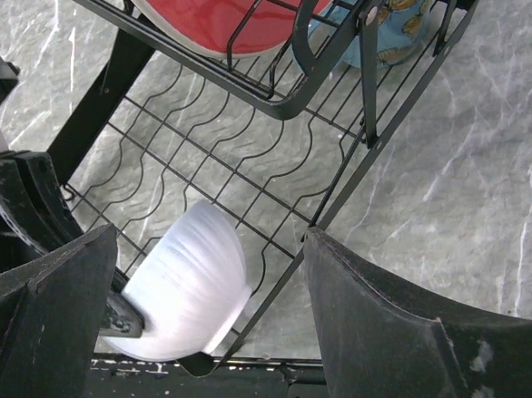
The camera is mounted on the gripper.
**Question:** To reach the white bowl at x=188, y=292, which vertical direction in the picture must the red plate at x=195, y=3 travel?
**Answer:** Down.

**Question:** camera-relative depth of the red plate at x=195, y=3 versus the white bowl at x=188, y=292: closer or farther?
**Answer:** Closer.

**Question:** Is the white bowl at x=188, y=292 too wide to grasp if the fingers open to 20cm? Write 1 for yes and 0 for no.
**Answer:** 0

